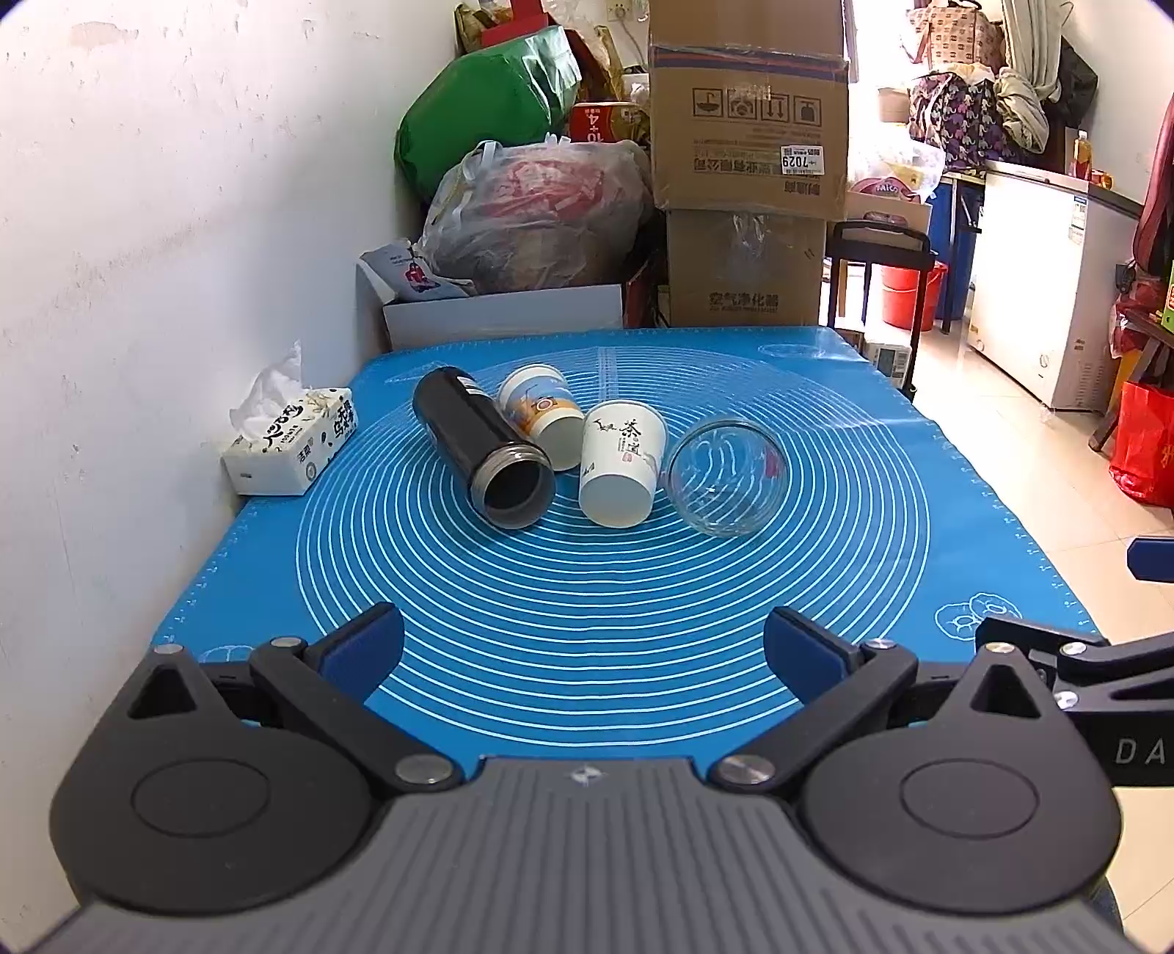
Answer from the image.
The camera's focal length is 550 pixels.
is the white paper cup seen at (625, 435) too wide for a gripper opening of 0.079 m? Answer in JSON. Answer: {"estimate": false}
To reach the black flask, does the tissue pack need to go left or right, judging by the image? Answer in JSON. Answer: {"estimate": "right"}
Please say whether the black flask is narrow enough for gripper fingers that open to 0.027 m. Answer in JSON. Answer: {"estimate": false}
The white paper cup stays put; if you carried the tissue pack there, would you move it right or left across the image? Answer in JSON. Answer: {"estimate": "right"}
